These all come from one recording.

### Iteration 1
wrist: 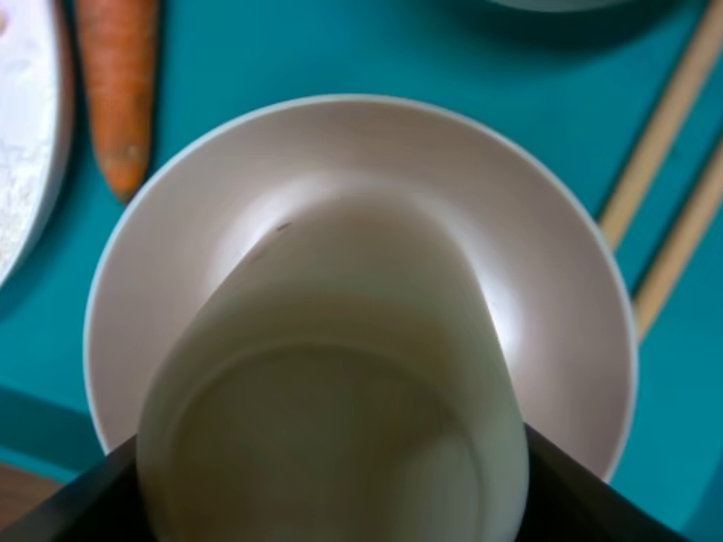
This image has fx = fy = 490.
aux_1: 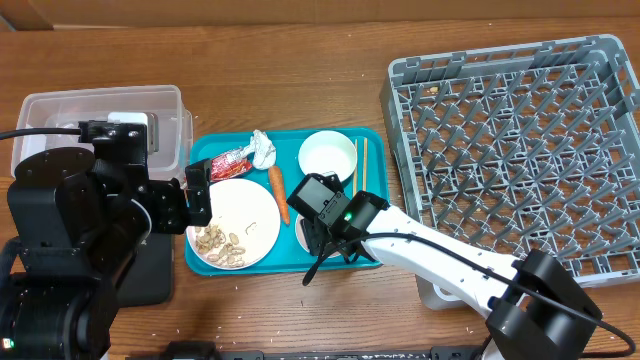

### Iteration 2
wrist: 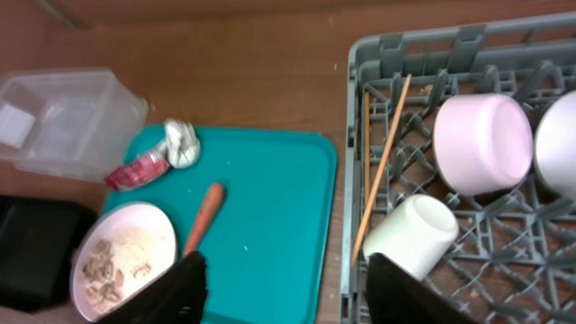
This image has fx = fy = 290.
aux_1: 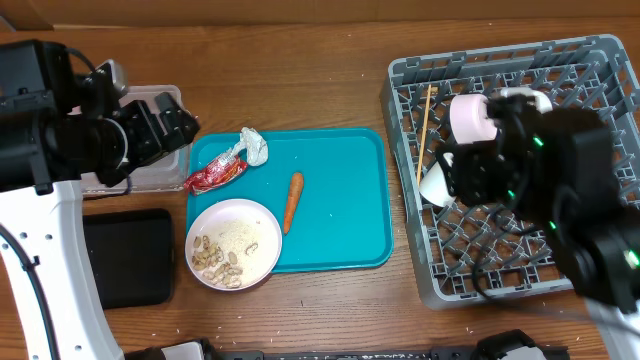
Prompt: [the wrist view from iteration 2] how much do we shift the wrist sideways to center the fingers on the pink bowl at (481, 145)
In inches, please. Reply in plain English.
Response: For the pink bowl at (481, 145): 8 inches right.

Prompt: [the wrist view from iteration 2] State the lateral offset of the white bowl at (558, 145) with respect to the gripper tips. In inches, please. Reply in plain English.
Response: About 11 inches right, I think.

